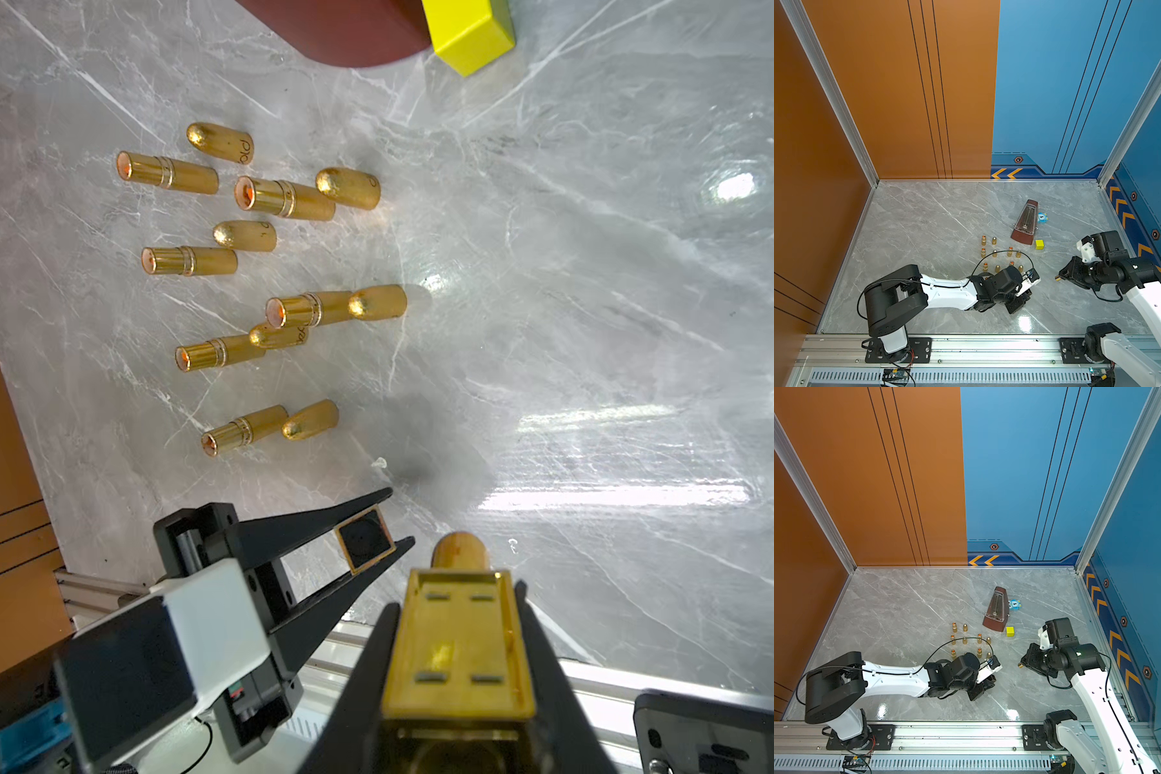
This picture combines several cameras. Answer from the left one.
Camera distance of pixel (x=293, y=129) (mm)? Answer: 292 mm
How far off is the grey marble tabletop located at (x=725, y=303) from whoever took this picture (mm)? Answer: 165 mm
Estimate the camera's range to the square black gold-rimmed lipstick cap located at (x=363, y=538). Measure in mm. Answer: 228 mm
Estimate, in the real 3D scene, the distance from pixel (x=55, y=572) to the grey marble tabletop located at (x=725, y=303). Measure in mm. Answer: 913 mm
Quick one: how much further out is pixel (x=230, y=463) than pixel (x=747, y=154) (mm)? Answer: 266 mm
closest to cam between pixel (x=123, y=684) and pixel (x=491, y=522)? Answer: Pixel (x=123, y=684)
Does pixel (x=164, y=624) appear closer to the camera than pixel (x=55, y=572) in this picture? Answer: Yes
